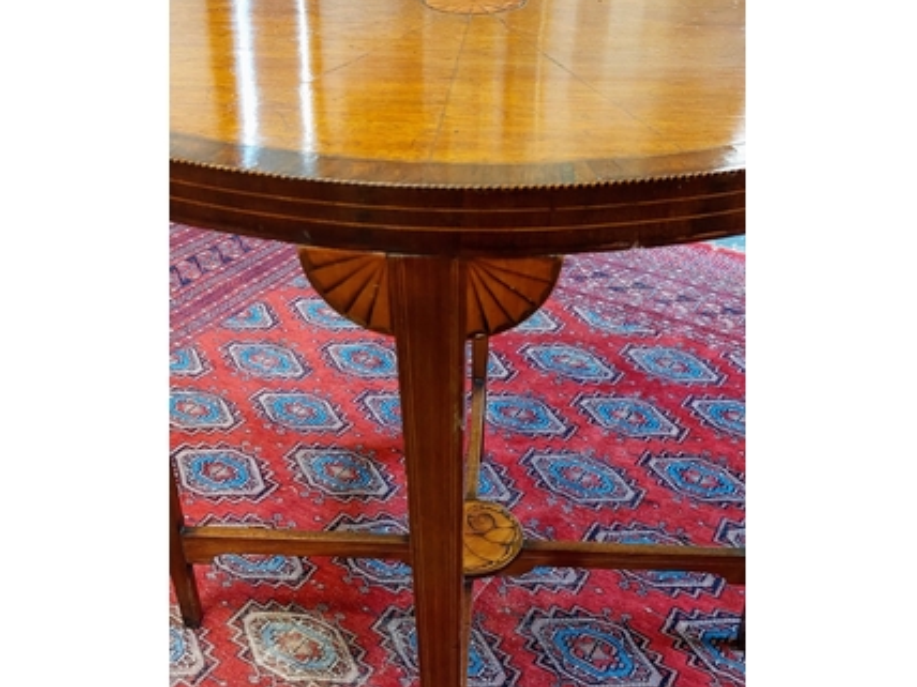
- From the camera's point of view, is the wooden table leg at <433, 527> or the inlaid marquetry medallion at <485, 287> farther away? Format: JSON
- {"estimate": "inlaid marquetry medallion"}
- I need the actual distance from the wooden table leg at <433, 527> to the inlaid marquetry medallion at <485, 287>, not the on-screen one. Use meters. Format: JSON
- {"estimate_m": 0.60}
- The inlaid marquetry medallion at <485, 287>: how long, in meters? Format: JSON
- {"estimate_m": 0.32}
